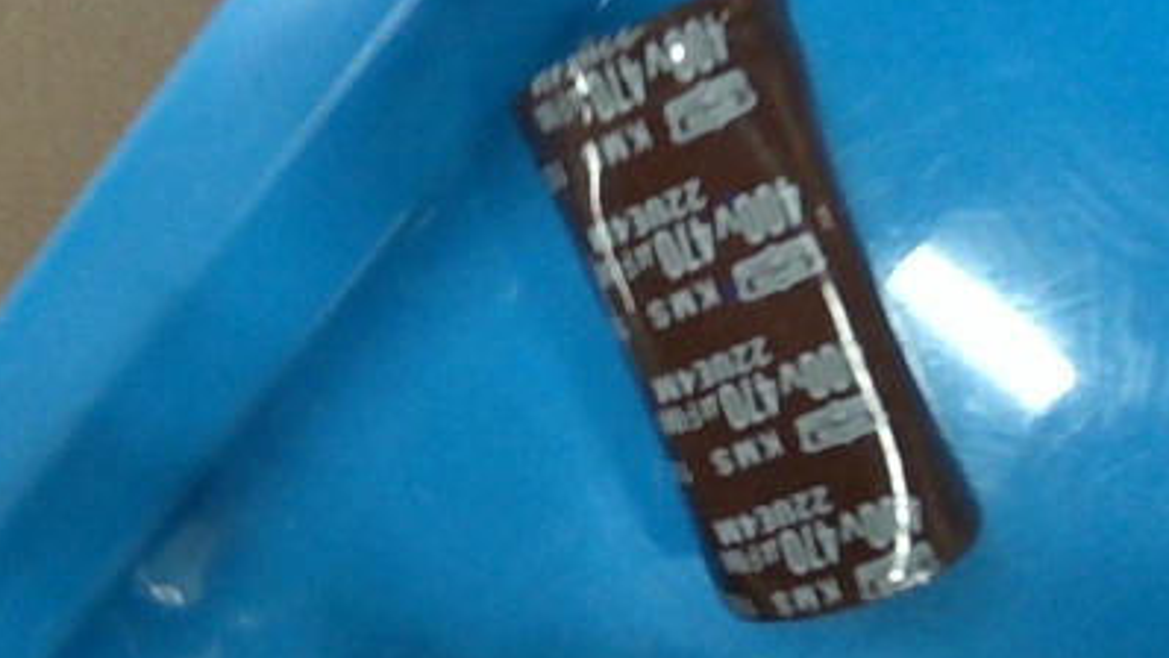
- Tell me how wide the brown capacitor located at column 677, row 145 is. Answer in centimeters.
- 2.3 centimeters or so.
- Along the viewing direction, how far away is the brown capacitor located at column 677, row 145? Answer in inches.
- About 4.1 inches.
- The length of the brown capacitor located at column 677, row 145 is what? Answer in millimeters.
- I'd put the brown capacitor located at column 677, row 145 at 59 millimeters.
